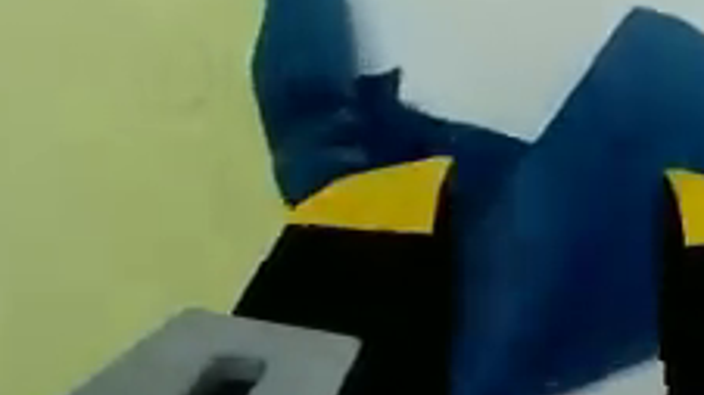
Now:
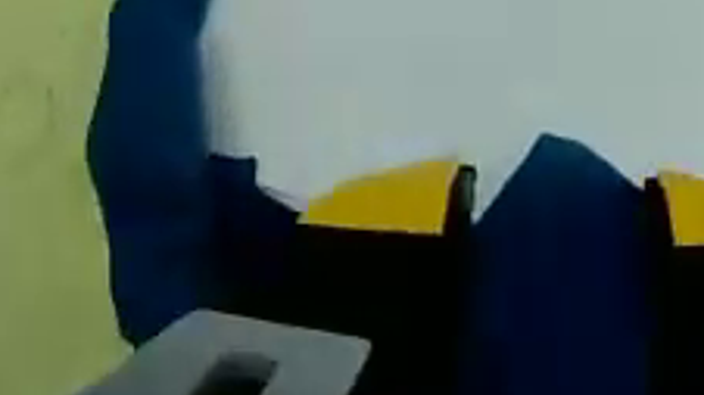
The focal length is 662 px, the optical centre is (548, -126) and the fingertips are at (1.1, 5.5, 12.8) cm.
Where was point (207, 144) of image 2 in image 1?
[360, 75]
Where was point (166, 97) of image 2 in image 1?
[324, 54]
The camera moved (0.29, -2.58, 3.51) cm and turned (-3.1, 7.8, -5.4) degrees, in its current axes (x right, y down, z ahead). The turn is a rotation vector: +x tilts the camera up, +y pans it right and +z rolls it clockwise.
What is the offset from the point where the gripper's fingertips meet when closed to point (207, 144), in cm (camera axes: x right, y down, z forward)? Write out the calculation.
Same point in image 1: (360, 75)
Lens distortion: too large to triangulate
Depth: about 13.8 cm
Right of the camera: about -8.4 cm
Down from the camera: about 6.7 cm
From the fingertips = (right, down, depth) - fingertips = (-8.4, 6.7, 13.8) - (1.1, 5.5, 12.8) = (-9.5, 1.2, 1.0) cm
If I closed now, would that point be between the fingertips? no
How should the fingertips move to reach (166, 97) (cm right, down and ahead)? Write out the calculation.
Same point in image 1: (324, 54)
Lens distortion: too large to triangulate
Depth: about 13.9 cm
Right of the camera: about -9.6 cm
Down from the camera: about 5.6 cm
From the fingertips = (right, down, depth) - fingertips = (-9.6, 5.6, 13.9) - (1.1, 5.5, 12.8) = (-10.7, 0.1, 1.1) cm
If I closed now, would that point be between the fingertips? no
